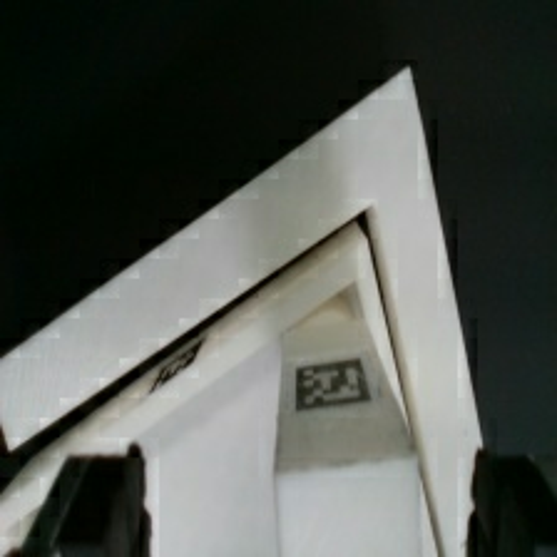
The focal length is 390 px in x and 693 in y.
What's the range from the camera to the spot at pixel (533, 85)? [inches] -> ~6.2 in.
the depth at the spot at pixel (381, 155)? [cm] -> ~13.7 cm.
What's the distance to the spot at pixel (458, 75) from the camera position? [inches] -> ~6.2 in.
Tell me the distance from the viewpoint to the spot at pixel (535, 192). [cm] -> ~16.2 cm.
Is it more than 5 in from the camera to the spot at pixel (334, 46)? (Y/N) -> Y.
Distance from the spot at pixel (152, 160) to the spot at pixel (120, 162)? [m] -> ~0.014 m.
